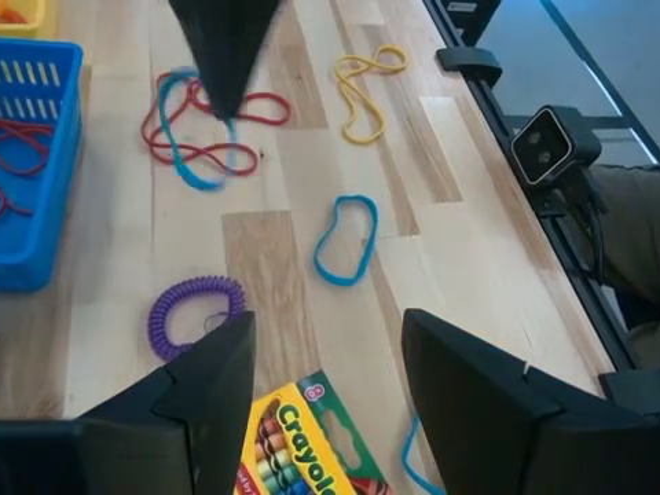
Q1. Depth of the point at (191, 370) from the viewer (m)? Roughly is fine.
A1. 0.07 m.

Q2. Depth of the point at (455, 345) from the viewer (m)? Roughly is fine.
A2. 0.09 m.

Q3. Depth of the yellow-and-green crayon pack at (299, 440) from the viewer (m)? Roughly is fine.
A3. 0.22 m.

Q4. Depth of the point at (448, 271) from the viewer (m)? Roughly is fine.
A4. 0.30 m.

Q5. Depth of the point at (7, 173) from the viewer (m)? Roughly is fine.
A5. 0.26 m.

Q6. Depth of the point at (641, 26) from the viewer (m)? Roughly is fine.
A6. 2.36 m.

